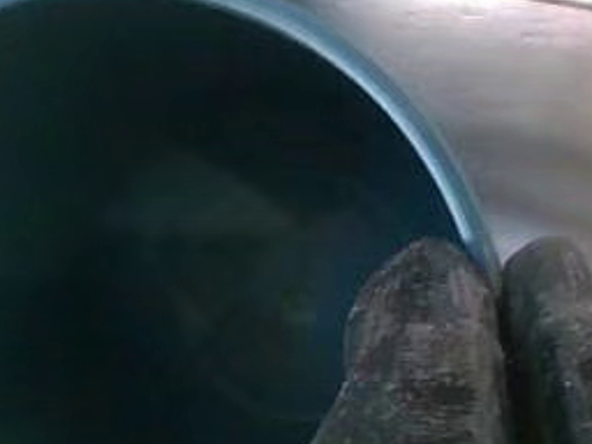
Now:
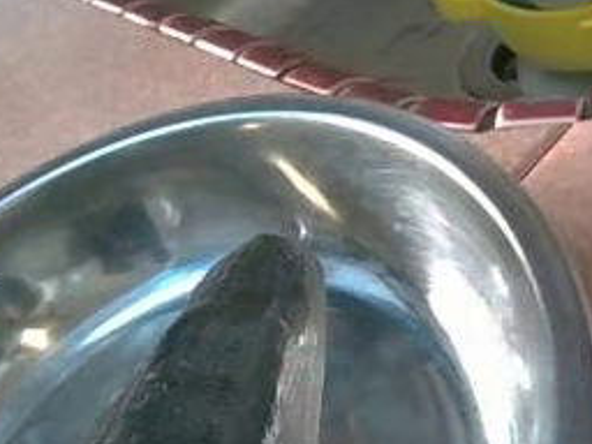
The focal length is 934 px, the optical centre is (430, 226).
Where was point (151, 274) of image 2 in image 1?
out of view
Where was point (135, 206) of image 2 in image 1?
out of view
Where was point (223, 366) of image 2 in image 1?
on the gripper
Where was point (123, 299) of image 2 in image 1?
out of view
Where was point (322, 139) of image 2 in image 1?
out of view
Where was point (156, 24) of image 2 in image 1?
out of view
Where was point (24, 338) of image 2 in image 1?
out of view
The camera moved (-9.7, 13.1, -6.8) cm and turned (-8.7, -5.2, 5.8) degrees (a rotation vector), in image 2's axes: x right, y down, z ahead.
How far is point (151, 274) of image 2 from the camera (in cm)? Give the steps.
In image 1: out of view, so can't triangulate
Estimated depth ≈ 18.4 cm
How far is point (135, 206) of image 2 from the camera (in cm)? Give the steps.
In image 1: out of view, so can't triangulate
Estimated depth ≈ 18.3 cm
